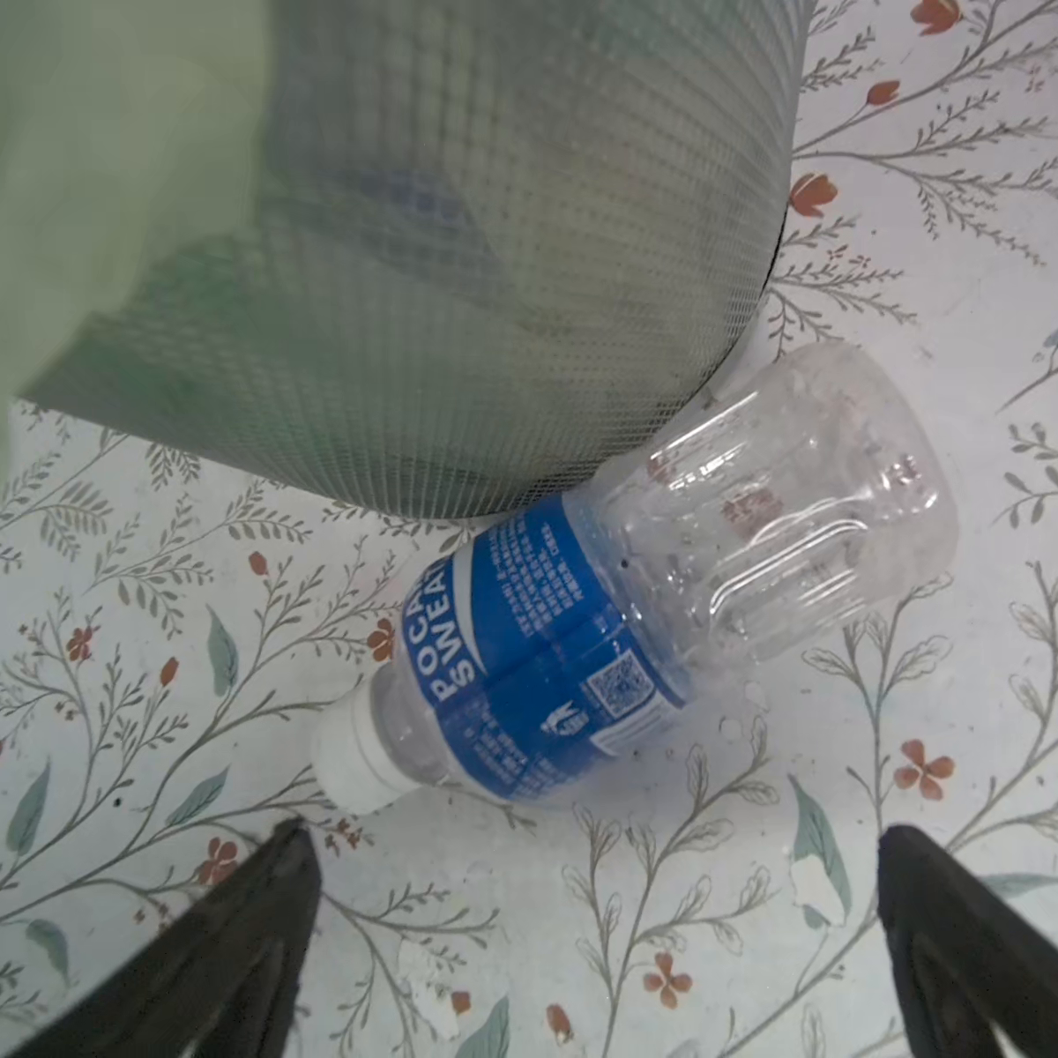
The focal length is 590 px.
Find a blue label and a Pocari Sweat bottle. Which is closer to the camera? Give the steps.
Blue label: at (547, 692), depth: about 12.3 cm
Pocari Sweat bottle: at (776, 516), depth: about 17.9 cm
Comparison: 12.3 < 17.9
Answer: blue label
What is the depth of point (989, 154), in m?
0.18
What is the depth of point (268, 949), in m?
0.08
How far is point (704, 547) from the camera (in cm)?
18.2
